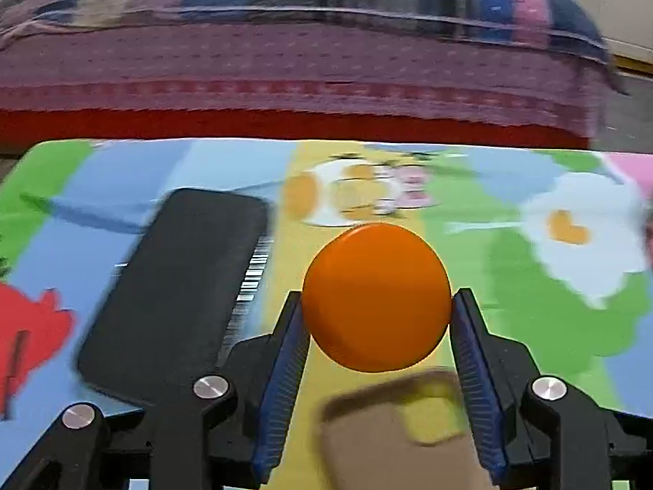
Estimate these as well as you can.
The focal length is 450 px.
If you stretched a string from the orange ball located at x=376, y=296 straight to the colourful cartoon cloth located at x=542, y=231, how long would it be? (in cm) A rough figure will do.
~23 centimetres
